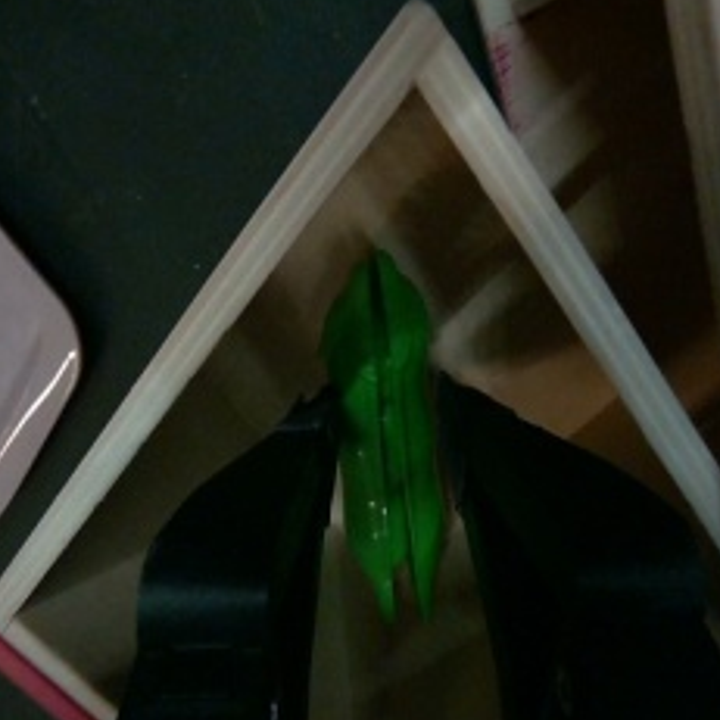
Find the depth of the open wooden box at (229, 356). [cm] Answer: I'd say 15.7cm.
The open wooden box at (229, 356) to the spot at (313, 325), how far, in cm? Answer: 2.8cm or so.
What's the depth to the spot at (512, 17), in cm? Answer: Depth: 12.7cm.
More than 30cm between the camera and the spot at (506, 363)? (Y/N) Answer: N
Say how far the spot at (400, 185) is from the spot at (512, 17). [cm] Answer: Around 4.4cm.
What's the distance to the spot at (350, 204) from the camera position, in cm? Answer: Somewhere near 14.2cm.
